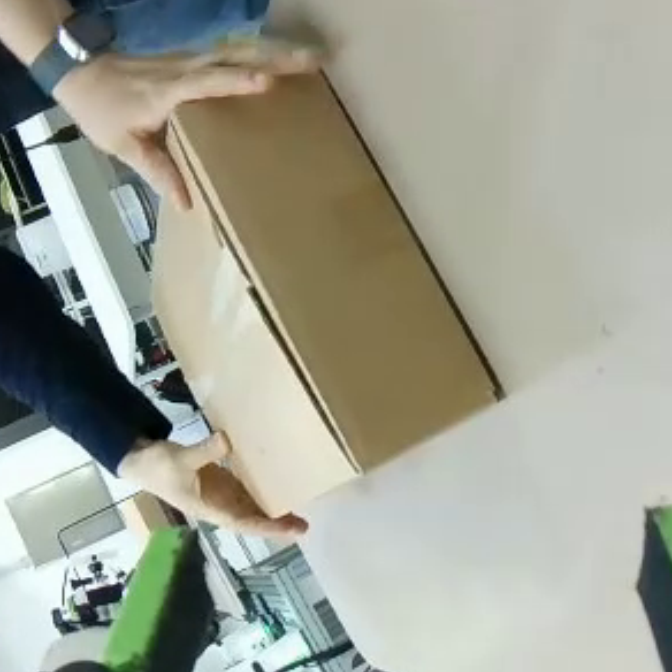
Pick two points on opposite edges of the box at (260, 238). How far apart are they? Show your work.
Physical span: about 23.9 cm
Edge pixels: (187, 104), (384, 461)
Span in the image = sqrt((384 - 187)^2 + (461 - 104)^2) = 408 px
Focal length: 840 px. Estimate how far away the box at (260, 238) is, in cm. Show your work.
Depth = focal length * physical span / span in the image = 840 * 23.9 / 408 = 49.2 cm
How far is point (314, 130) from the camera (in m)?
0.50
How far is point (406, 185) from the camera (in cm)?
49.0
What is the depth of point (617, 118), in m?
0.32
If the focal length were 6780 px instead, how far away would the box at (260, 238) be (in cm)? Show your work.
Depth = focal length * physical span / span in the image = 6780 * 23.9 / 408 = 397.2 cm
